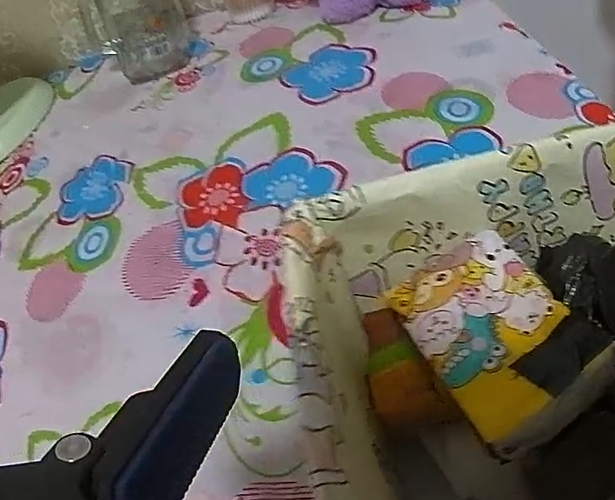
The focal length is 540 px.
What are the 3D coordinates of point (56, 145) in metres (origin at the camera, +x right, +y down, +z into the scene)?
(-0.251, -0.091, 0.477)

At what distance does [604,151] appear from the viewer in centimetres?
17.8

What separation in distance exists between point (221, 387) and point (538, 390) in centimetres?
8.8

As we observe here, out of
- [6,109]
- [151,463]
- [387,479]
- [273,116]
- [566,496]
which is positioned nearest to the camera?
[151,463]

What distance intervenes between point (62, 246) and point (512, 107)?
13.65 inches

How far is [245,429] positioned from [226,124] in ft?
0.831

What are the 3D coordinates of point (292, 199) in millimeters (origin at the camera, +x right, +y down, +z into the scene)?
(-10, -32, 342)

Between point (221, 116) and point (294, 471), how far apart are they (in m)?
0.295

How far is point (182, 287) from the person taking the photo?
31.8cm

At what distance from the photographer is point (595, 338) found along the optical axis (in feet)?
0.469

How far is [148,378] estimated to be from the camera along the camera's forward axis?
11.06 inches

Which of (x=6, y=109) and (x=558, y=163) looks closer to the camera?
(x=558, y=163)

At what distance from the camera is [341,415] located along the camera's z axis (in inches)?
5.82

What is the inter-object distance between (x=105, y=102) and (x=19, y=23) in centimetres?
21.3

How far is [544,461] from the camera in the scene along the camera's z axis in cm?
14.7

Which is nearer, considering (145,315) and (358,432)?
(358,432)

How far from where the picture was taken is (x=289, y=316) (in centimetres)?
16.0

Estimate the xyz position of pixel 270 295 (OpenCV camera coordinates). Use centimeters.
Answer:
(-2.1, 2.5, 29.8)

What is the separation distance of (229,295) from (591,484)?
21.5 cm

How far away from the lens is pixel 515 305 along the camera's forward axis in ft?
0.542

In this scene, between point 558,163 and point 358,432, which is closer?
point 358,432

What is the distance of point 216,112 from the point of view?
437mm

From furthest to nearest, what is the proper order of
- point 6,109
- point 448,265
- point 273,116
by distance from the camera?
point 6,109, point 273,116, point 448,265
